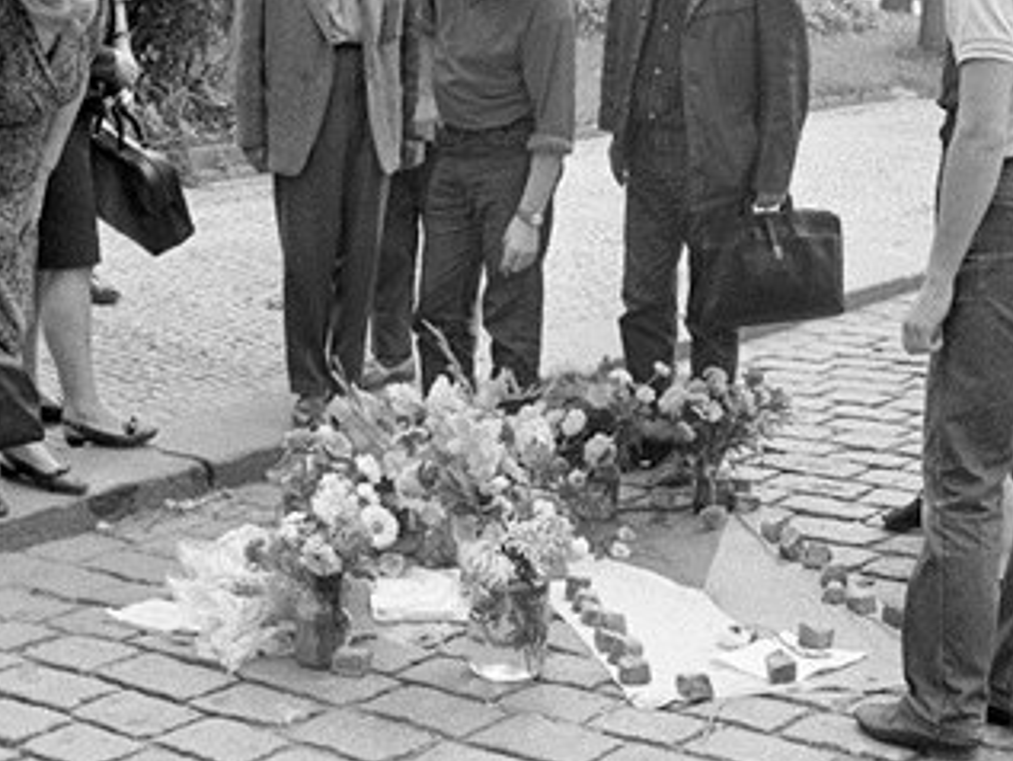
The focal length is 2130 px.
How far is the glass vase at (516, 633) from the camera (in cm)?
480.9
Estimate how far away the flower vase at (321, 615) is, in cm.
485.5
